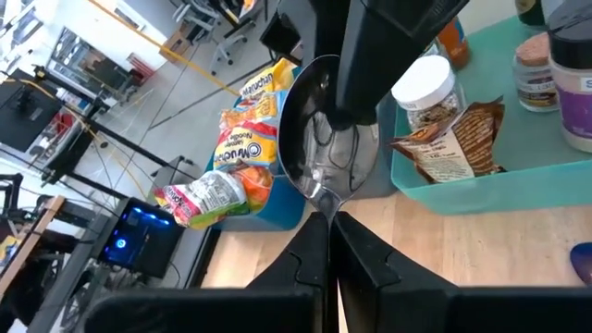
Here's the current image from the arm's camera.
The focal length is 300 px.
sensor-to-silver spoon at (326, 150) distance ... 0.4 ft.
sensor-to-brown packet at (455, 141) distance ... 0.6 ft.
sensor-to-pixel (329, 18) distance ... 0.4 ft.
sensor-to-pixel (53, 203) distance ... 7.1 ft.
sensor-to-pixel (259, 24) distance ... 13.0 ft.
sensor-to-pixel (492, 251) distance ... 0.8 ft.
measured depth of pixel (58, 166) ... 7.7 ft.
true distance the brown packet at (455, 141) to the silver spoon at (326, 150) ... 0.4 ft.
